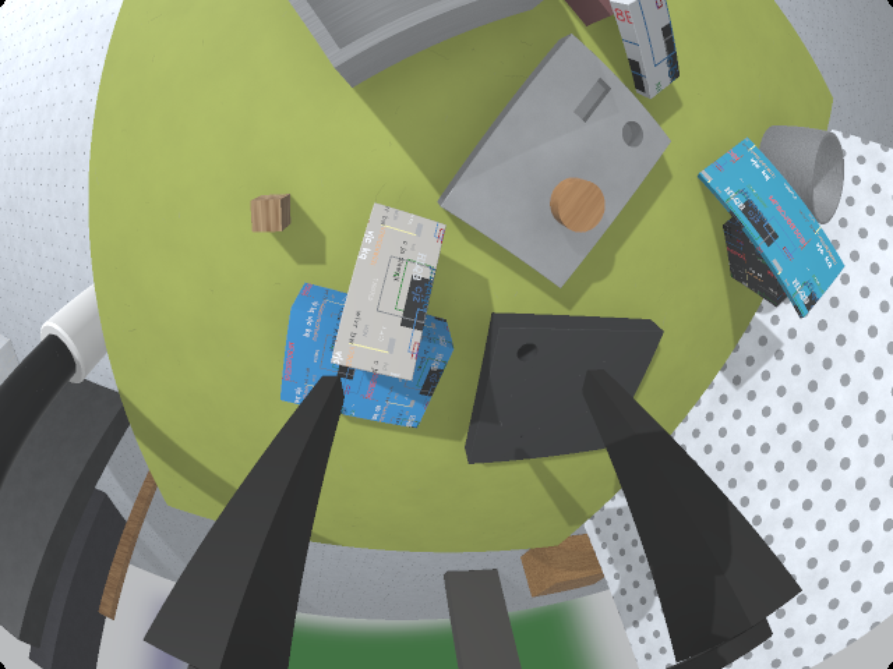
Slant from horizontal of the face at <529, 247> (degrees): 0
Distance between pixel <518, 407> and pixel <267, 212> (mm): 281
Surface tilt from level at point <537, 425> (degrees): 0
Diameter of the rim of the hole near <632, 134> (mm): 21
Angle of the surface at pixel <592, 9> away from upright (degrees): 0
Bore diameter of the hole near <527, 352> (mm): 20
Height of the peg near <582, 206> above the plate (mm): 15
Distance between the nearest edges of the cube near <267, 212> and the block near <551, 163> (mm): 111
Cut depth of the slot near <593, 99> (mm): 8
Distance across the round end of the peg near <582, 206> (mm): 39
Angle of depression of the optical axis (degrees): 57
